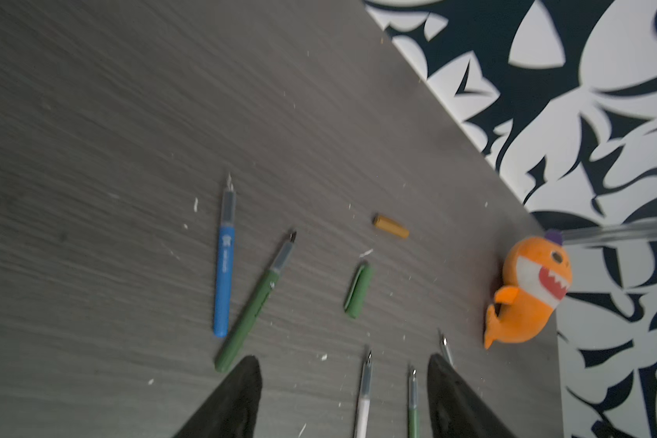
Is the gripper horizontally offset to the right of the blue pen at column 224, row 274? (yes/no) yes
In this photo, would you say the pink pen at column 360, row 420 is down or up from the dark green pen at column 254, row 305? down
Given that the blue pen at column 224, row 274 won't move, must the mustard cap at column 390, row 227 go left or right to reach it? left
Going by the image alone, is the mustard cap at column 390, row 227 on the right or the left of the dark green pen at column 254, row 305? right
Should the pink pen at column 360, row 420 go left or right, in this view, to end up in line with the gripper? left
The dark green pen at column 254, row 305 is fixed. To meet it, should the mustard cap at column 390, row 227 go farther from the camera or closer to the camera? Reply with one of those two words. closer
